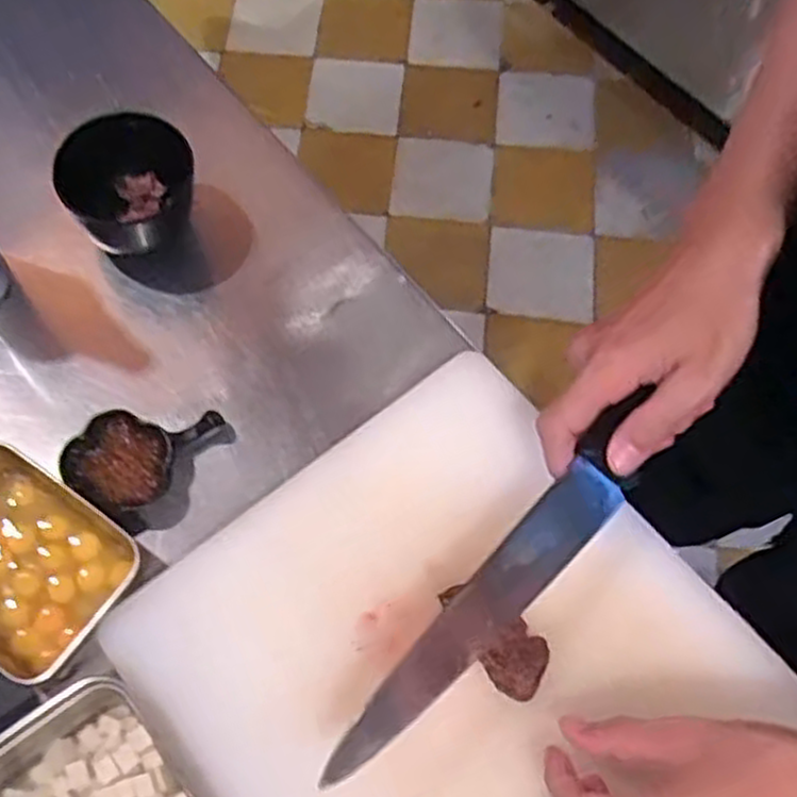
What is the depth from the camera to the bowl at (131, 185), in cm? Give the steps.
Opposite edges: (123, 111), (123, 257)
Actual size parallel to the image plane ≈ 11.0 cm
Size in pixels = 257 − 111 = 146 px
Focal length ≈ 820 px
Depth = focal length × actual size / size in pixels = 820 × 11.0 / 146 = 61.8 cm
